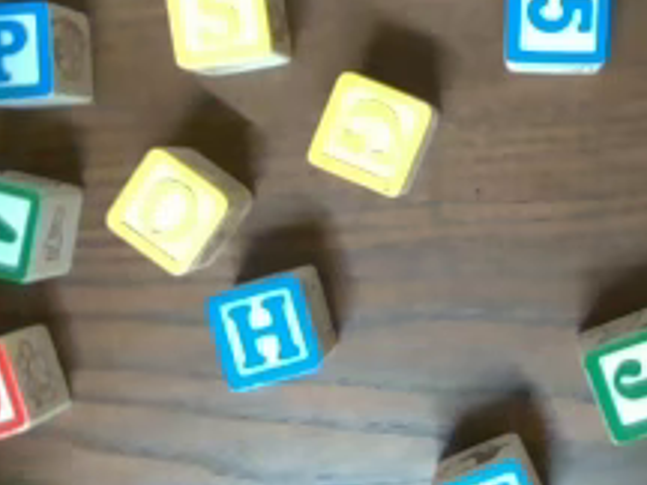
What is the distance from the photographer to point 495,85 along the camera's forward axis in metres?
0.31

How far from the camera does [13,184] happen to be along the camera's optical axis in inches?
12.56

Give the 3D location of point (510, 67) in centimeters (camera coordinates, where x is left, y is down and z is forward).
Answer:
(-5.7, -5.3, 28.9)

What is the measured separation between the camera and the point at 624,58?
30.5 cm

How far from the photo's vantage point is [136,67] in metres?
0.34

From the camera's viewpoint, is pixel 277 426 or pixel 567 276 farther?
pixel 277 426

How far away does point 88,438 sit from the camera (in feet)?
1.16

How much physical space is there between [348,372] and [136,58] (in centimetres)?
12.9

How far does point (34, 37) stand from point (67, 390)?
122 mm

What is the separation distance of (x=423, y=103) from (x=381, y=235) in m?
0.05

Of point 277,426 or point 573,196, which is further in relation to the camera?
point 277,426

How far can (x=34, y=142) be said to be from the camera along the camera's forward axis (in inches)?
13.73

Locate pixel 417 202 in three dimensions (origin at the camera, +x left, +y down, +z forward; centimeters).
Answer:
(-3.2, -1.4, 32.3)

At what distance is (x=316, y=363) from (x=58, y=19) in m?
0.14

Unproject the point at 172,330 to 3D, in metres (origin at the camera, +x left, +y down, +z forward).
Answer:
(0.050, 0.030, 0.344)

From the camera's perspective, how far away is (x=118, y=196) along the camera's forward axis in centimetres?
34.4

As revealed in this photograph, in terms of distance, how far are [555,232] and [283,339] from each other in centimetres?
9.5

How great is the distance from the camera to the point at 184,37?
0.30 m

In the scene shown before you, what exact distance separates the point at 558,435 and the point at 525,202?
0.258 ft

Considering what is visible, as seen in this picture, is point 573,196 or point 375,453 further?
point 375,453

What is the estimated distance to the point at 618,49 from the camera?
1.001ft
